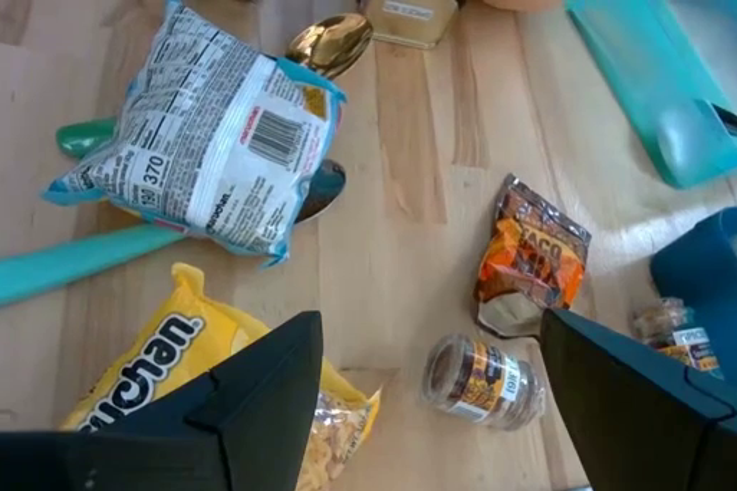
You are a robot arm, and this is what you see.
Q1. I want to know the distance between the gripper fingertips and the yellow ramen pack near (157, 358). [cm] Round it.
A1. approximately 13 centimeters

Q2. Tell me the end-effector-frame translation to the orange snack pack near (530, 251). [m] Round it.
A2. right 0.07 meters / down 0.05 meters / forward 0.19 meters

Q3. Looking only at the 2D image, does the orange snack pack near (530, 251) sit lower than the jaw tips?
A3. no

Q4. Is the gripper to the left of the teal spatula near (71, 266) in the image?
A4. no

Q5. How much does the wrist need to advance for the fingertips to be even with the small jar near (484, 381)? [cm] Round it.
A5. approximately 10 centimeters

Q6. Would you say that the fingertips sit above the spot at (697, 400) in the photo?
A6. yes

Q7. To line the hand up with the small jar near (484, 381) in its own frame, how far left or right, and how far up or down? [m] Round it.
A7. right 0.03 meters / down 0.09 meters

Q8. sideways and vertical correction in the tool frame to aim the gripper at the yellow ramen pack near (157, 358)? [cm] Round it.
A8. left 11 centimeters / down 5 centimeters

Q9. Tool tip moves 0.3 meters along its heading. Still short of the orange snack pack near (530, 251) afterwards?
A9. no

